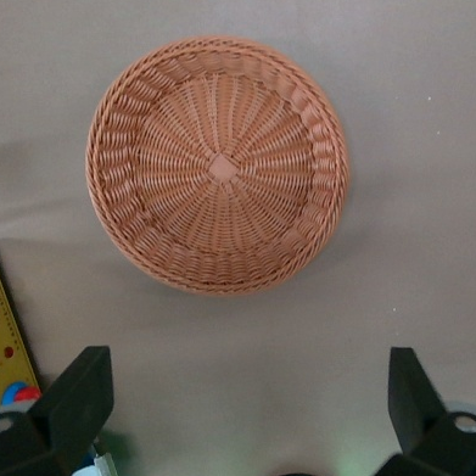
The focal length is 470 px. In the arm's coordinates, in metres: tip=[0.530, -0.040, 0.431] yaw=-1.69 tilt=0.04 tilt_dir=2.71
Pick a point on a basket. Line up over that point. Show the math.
Basket: at (218, 164)
Spot straight below the gripper: (281, 177)
Error right in the image ~ -0.075 m
Error up in the image ~ 0.015 m
Image right, in the arm's axes = (cos(yaw), sin(yaw)) = (cos(-1.69), sin(-1.69)) = (-0.119, -0.993)
Image up, in the arm's axes = (-sin(yaw), cos(yaw)) = (0.993, -0.119)
Move = error right * image right + error up * image up = -0.075 * (-0.119, -0.993) + 0.015 * (0.993, -0.119) = (0.024, 0.073) m
Target = tip + move = (0.530, -0.040) + (0.024, 0.073) = (0.554, 0.033) m
Distance to move = sqrt(0.024**2 + 0.073**2) = 0.077 m
Already lined up (within 0.02 m)? 0.077 >= 0.02, so no
